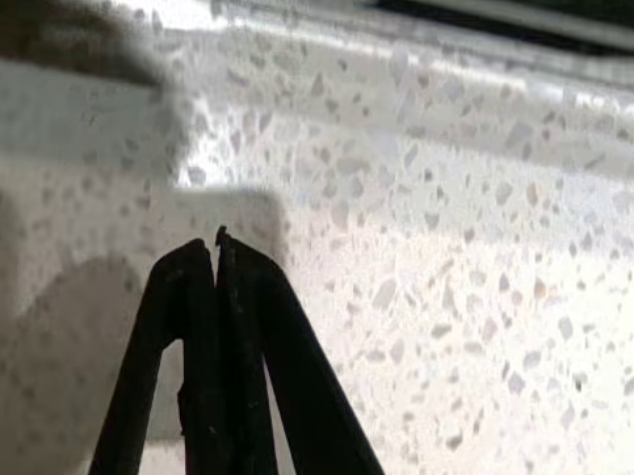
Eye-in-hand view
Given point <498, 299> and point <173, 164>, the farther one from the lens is point <498, 299>.
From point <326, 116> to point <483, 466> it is 3.7 inches.
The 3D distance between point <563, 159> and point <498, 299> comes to 1.3 inches.
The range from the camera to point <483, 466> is 8.3 inches.
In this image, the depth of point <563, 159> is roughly 8.0 inches.
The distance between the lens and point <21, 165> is 6.5 inches.
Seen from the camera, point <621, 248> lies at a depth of 8.4 inches.
